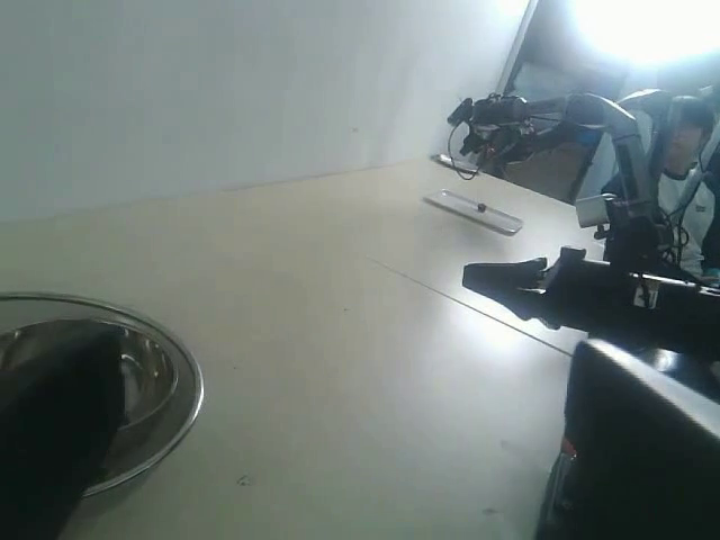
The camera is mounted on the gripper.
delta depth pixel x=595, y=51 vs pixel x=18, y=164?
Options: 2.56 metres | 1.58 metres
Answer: 1.58 metres
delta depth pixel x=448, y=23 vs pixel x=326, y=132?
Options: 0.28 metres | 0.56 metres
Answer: 0.28 metres
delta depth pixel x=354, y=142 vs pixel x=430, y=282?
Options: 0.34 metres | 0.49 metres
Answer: 0.49 metres
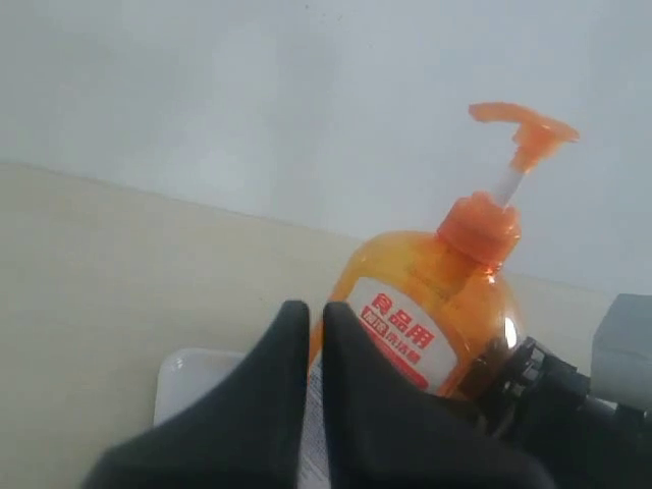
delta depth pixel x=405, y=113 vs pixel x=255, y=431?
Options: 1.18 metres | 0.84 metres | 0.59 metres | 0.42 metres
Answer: 0.59 metres
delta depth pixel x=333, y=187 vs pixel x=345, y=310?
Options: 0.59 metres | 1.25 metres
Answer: 0.59 metres
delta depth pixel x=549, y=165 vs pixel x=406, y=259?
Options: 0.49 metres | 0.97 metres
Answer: 0.49 metres
